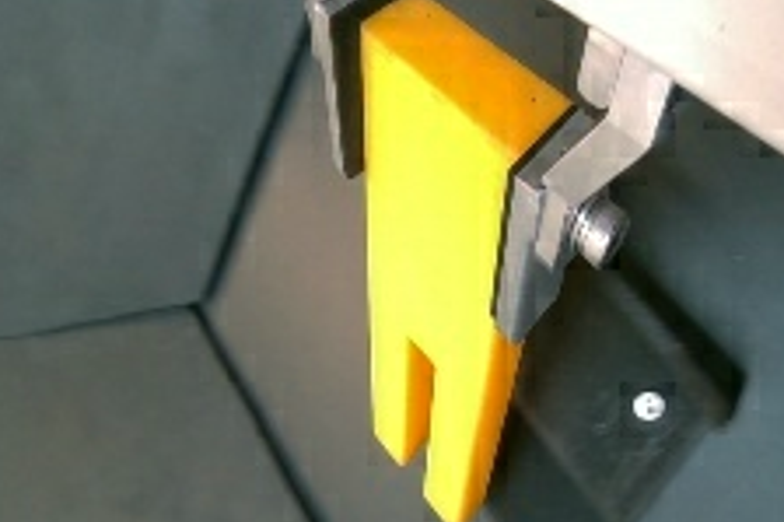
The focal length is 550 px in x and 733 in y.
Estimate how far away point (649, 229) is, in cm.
24.5
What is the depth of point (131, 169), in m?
0.38
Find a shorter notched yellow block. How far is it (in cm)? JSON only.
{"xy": [446, 113], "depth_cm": 12.5}
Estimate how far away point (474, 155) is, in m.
0.12
